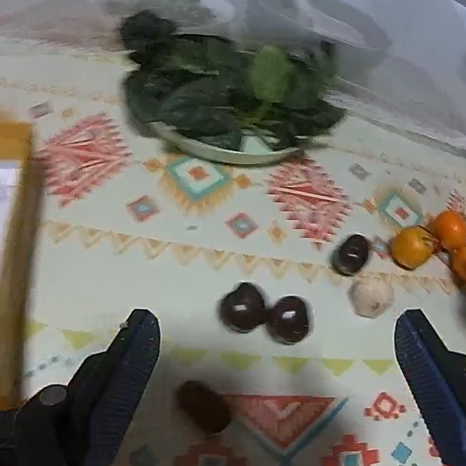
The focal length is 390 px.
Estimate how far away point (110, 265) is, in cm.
22.3
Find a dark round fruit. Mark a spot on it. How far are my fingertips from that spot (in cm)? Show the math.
Where the fingertips would meet: pixel (277, 312), depth ≈ 13.1 cm
Dark round fruit: pixel (241, 309), depth ≈ 21.1 cm
Forward = object depth - fingertip depth = 21.1 - 13.1 = 8.0 cm
Right of the fingertips ≈ -2.0 cm
Down from the fingertips ≈ 2.0 cm
Total distance = √(forward² + right² + down²) = √(8.0² + (-2.0)² + 2.0²) = 8.5 cm
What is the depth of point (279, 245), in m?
0.278
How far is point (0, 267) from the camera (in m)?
0.152
